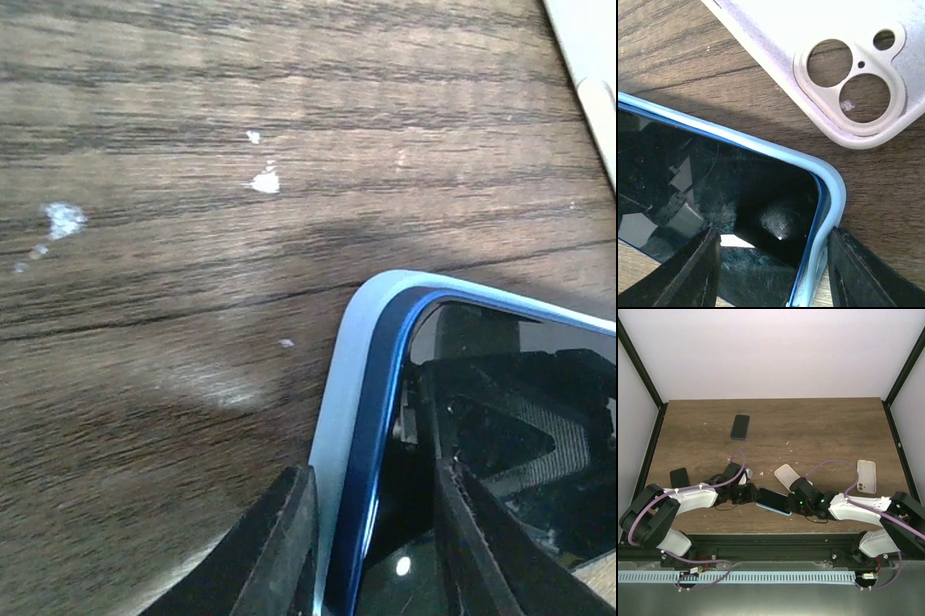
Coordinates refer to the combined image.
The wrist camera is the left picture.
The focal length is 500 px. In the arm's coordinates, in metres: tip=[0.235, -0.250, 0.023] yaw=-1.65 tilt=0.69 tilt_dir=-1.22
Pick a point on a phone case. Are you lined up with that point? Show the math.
Phone case: at (337, 436)
Where the gripper would land if it went straight down: (375, 495)
Gap right in the picture ≈ -0.004 m
Gap up in the picture ≈ 0.011 m
Picture right, in the arm's axes = (cos(yaw), sin(yaw)) = (cos(-1.65), sin(-1.65)) = (-0.079, -0.997)
Picture up, in the arm's axes = (-sin(yaw), cos(yaw)) = (0.997, -0.079)
Move = gap right * picture right + gap up * picture up = -0.004 * (-0.079, -0.997) + 0.011 * (0.997, -0.079) = (0.011, 0.003) m
Target = tip + move = (0.235, -0.250) + (0.011, 0.003) = (0.246, -0.247) m
Distance to move = sqrt(0.011^2 + 0.003^2) = 0.011 m
Lined up (within 0.02 m)? 0.011 < 0.02, so yes
